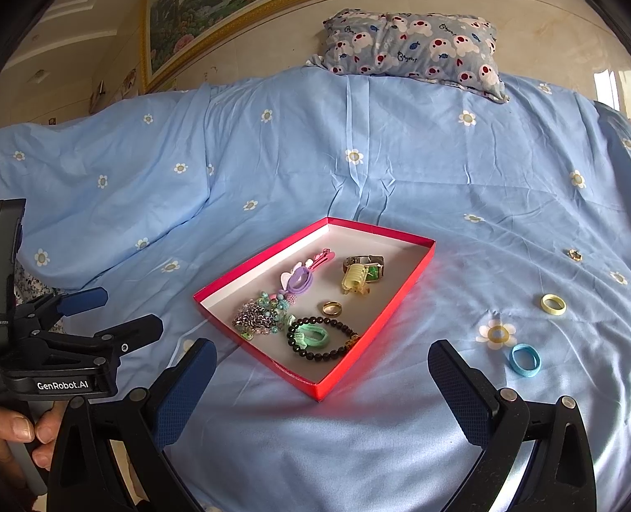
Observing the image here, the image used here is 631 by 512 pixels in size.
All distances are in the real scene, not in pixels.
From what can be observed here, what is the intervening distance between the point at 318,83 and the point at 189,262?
595mm

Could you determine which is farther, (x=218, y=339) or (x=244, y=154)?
(x=244, y=154)

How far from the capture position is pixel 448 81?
494mm

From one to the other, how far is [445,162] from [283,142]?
17.54 inches

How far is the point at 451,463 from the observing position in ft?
0.341

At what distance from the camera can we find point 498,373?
159 mm

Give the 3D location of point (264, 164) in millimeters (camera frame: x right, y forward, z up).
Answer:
(-155, 731, 280)

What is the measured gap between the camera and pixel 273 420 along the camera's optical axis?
0.163 meters

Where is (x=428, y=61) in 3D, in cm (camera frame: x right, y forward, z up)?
(28.7, 46.5, 50.8)

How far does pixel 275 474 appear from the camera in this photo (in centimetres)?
12.1

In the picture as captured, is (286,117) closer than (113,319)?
No

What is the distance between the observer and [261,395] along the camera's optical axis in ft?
0.628

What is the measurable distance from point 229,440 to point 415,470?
13.6cm

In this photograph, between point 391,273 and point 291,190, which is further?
point 291,190

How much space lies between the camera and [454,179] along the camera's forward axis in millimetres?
509

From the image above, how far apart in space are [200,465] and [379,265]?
0.295 meters

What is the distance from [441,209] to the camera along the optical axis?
1.592ft

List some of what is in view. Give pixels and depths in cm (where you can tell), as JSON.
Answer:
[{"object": "watch", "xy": [366, 262]}, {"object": "patterned pillow", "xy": [414, 45]}, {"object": "black bead bracelet", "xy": [328, 354]}, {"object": "small gold ring", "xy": [575, 255]}, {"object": "blue ring", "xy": [524, 358]}, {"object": "red tray", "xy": [380, 321], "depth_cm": 23.5}]
